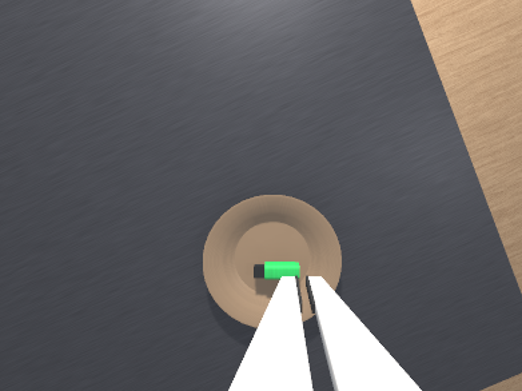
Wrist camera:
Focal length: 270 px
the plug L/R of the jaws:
left
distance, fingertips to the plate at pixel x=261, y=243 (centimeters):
19.7
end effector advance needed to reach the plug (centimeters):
17.4
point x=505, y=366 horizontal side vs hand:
right
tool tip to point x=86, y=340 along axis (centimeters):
19.1
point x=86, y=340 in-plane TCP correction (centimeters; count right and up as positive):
[-25.6, -17.2]
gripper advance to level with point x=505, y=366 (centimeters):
20.6
